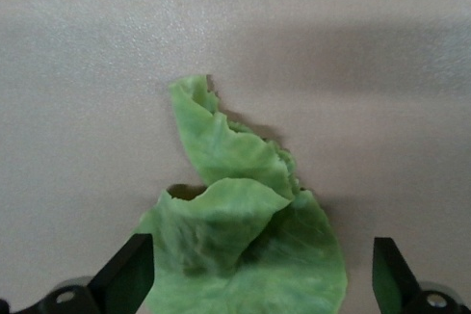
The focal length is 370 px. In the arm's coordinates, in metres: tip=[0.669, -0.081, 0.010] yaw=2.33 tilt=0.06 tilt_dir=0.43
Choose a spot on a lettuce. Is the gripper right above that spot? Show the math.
Lettuce: at (248, 254)
Where the gripper would land: (264, 248)
Gap right in the image ~ -0.008 m
Gap up in the image ~ -0.004 m
Image right, in the arm's axes = (cos(yaw), sin(yaw)) = (cos(2.33), sin(2.33)) = (-0.688, 0.725)
Image up, in the arm's axes = (-sin(yaw), cos(yaw)) = (-0.725, -0.688)
Move = gap right * image right + gap up * image up = -0.008 * (-0.688, 0.725) + (-0.004) * (-0.725, -0.688) = (0.008, -0.003) m
Target = tip + move = (0.669, -0.081) + (0.008, -0.003) = (0.677, -0.084) m
Length of the move = sqrt(0.008**2 + (-0.003)**2) = 0.009 m
Lined up (within 0.02 m)? 0.009 < 0.02, so yes
